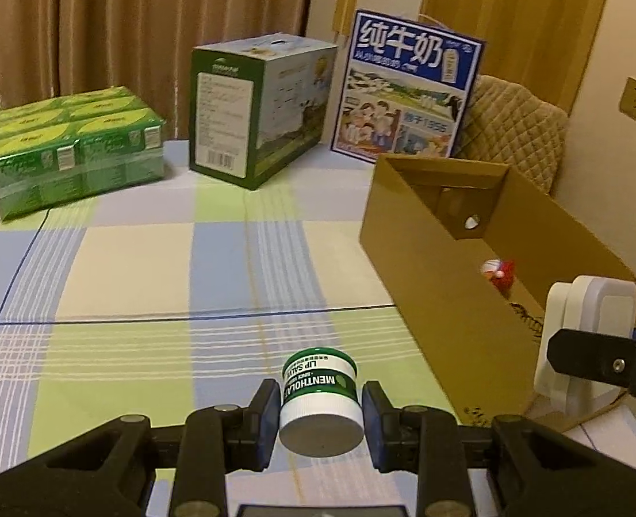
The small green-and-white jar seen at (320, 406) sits 132 mm from the camera.
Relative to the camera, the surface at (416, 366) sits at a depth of 407 mm.
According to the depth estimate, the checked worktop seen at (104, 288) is 424 mm from the camera.
